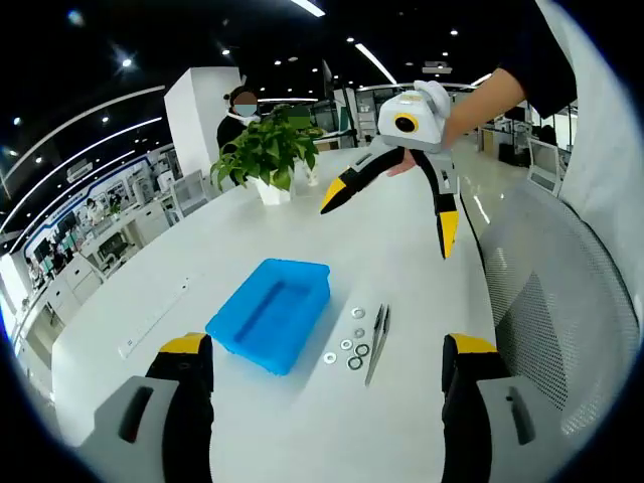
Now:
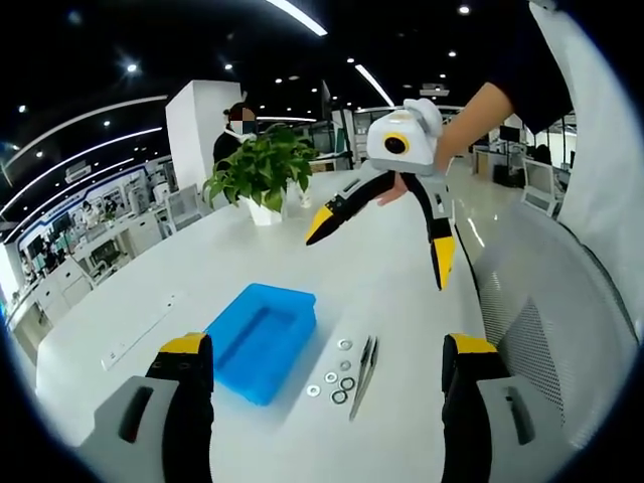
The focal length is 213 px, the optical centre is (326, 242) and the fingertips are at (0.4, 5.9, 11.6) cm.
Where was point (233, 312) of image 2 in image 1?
[250, 286]
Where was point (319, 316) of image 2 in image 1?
[333, 286]
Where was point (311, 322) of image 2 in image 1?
[325, 293]
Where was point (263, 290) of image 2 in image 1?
[277, 264]
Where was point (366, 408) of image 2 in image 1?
[380, 374]
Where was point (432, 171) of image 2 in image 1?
[439, 149]
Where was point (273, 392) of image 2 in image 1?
[291, 362]
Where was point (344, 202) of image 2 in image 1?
[356, 175]
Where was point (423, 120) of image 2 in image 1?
[431, 101]
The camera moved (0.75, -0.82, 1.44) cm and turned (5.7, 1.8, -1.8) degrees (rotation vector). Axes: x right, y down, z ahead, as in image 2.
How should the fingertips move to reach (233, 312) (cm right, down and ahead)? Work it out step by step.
Match in image 1: (250, 286)
Lens distortion: too large to triangulate
Estimated depth ~ 28.7 cm
Right of the camera ~ -13.9 cm
Down from the camera ~ 10.5 cm
From the fingertips = (right, down, depth) - fingertips = (-13.9, 10.5, 28.7) - (0.4, 5.9, 11.6) = (-14.3, 4.6, 17.1) cm
Between the fingers? no
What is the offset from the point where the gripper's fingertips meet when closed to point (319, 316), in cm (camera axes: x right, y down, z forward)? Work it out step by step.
Match in image 1: (333, 286)
Lens distortion: small
With the camera's turn undone = (333, 286) rotated by (-5.7, -1.8, 1.8) degrees = (325, 309)
Shift in y = 309 - 316 = -7 px, too small to triangulate
Estimated depth ~ 31.7 cm
Right of the camera ~ -1.0 cm
Down from the camera ~ 11.5 cm
From the fingertips = (right, down, depth) - fingertips = (-1.0, 11.5, 31.7) - (0.4, 5.9, 11.6) = (-1.4, 5.6, 20.1) cm
Between the fingers? no
